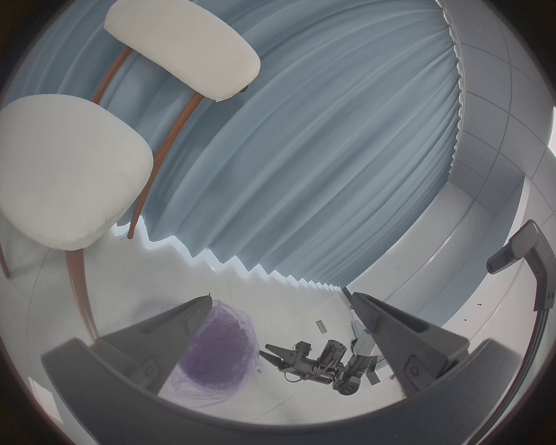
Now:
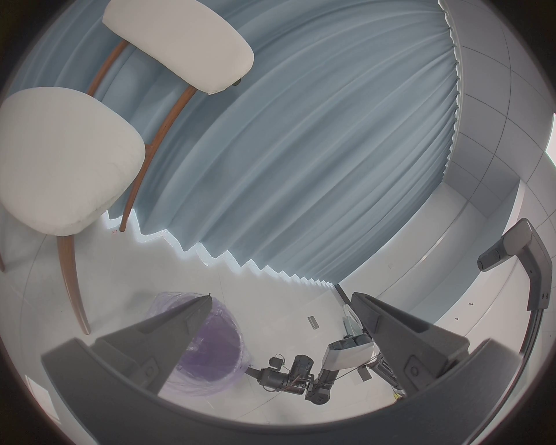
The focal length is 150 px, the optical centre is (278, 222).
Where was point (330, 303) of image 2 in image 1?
[337, 307]
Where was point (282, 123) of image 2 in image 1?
[288, 128]
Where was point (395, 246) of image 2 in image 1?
[403, 247]
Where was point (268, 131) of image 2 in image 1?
[275, 137]
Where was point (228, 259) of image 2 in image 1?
[236, 265]
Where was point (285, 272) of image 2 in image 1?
[293, 277]
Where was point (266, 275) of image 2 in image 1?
[274, 279]
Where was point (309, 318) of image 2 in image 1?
[317, 322]
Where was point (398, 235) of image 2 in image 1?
[405, 237]
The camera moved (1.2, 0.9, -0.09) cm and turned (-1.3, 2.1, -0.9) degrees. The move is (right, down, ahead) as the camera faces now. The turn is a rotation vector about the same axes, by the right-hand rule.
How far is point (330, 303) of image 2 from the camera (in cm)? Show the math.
In image 1: (337, 307)
Lens distortion: too large to triangulate
Estimated depth ≈ 169.8 cm
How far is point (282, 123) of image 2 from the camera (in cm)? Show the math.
In image 1: (288, 128)
Lens distortion: too large to triangulate
Estimated depth ≈ 48.4 cm
